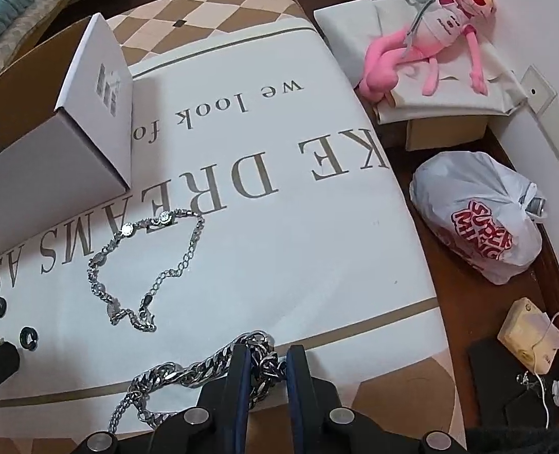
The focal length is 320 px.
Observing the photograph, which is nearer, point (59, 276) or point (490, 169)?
point (59, 276)

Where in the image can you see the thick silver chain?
(188, 379)

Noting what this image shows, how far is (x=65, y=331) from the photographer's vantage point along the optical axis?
0.447 ft

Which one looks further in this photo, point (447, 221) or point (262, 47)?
point (447, 221)

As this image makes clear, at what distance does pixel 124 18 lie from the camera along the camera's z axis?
0.291 m

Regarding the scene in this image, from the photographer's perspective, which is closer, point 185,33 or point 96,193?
point 96,193

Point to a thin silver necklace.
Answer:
[147,266]

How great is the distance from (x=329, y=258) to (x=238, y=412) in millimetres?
86

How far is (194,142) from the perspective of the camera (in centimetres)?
18.0

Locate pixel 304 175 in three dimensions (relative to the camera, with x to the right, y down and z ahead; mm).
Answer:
(13, -27, 163)

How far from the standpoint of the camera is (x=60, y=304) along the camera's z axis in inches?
5.64

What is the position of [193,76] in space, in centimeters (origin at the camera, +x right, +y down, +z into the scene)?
(-6.1, -11.4, 21.1)

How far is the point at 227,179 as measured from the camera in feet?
0.545

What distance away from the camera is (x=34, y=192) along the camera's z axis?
0.445ft

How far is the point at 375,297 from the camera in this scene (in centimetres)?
13.4

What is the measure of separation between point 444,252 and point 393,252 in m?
0.537

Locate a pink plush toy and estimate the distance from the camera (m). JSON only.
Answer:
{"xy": [430, 48], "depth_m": 0.568}

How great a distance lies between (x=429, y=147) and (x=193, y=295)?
2.057 feet

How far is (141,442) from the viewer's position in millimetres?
59

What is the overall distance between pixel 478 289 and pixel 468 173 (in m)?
0.237

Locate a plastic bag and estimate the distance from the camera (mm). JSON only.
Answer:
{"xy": [481, 220], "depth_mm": 435}
